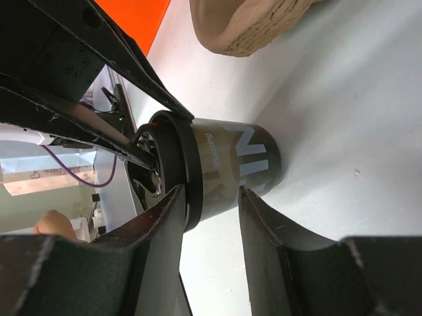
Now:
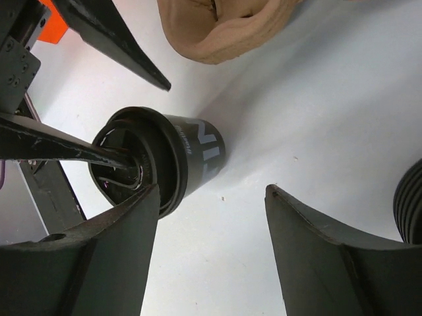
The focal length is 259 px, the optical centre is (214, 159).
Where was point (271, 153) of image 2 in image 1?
[332, 168]
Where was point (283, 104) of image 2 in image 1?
[347, 100]
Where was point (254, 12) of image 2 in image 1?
out of view
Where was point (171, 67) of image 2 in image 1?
[227, 68]
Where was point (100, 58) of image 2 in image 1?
[176, 67]
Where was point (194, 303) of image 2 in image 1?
out of view
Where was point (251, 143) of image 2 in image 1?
[306, 154]
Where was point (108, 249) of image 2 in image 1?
on the gripper
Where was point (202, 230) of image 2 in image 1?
hidden
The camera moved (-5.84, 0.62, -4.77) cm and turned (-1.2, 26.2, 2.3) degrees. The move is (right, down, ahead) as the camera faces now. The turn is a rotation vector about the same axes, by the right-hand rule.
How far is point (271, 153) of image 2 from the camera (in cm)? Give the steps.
Match in image 1: (332, 168)
Lens distortion: small
Corrected for the turn = (332, 168) rotated by (1.2, -26.2, -2.3) degrees = (206, 160)
Parallax in x = 206 − 271 = -65 px
Pixels from centre = 206 − 214 = -8 px
Depth = (focal length × move right − pixels from centre × move ahead) ÷ parallax = (259 × (-5.84) − (-8) × (-4.77)) ÷ (-65) = (-1512.56 − 38.16) ÷ (-65) = -1550.72 ÷ (-65) = 23.9 cm
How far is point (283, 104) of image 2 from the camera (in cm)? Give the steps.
Match in image 1: (347, 100)
Lens distortion: small
Corrected for the turn = (347, 100) rotated by (1.2, -26.2, -2.3) degrees = (217, 98)
Parallax in x = 217 − 283 = -66 px
Pixels from centre = 217 − 214 = 3 px
Depth = (focal length × move right − pixels from centre × move ahead) ÷ parallax = (259 × (-5.84) − 3 × (-4.77)) ÷ (-66) = (-1512.56 − (-14.31)) ÷ (-66) = -1498.25 ÷ (-66) = 22.7 cm
